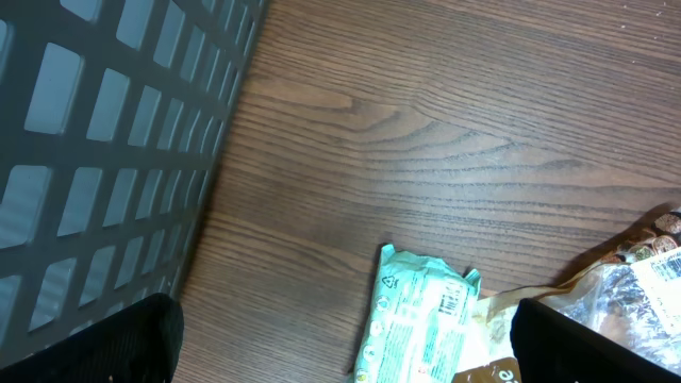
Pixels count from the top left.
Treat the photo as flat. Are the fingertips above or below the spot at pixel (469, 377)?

The fingertips appear above the spot at pixel (469, 377) in the photo.

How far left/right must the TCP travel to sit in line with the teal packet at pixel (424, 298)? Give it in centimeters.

Maybe 6.2 cm to the right.

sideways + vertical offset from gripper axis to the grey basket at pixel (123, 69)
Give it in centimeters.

It's 8.2 cm to the left and 5.7 cm up in the gripper's frame.

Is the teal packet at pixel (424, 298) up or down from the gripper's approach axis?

Move the gripper down.

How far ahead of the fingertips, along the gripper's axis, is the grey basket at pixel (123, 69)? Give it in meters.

0.066 m or so.

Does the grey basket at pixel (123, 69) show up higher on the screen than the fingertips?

Yes.

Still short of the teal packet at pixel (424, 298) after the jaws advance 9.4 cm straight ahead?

yes

